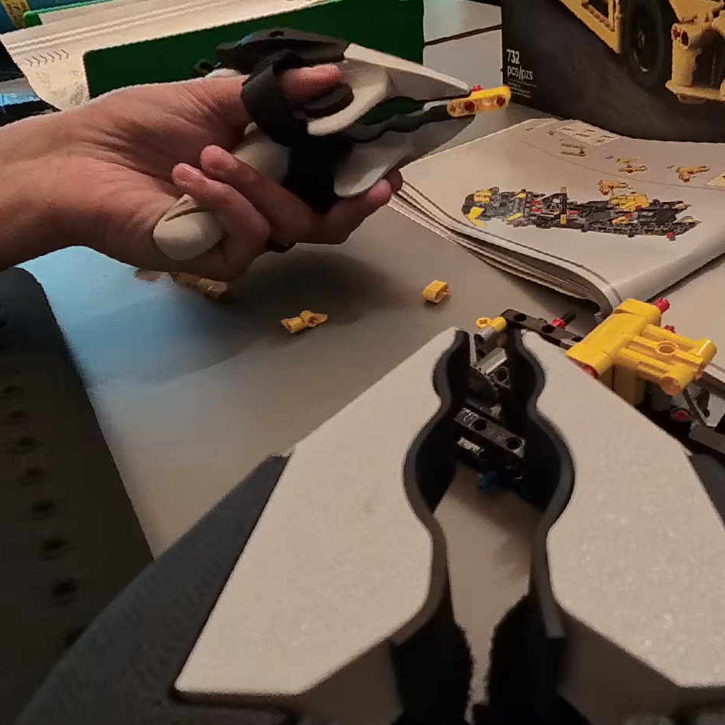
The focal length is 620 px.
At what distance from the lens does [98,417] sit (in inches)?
12.88

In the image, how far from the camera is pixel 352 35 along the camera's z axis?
0.545 m

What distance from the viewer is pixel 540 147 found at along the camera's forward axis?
491 mm

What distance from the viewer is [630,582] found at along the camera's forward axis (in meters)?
0.068

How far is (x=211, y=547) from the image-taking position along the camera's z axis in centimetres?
8.5

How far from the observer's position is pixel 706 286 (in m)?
0.302

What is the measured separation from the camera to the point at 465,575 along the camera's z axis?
0.209 meters

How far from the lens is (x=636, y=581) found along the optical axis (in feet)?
0.222

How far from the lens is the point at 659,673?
0.187ft
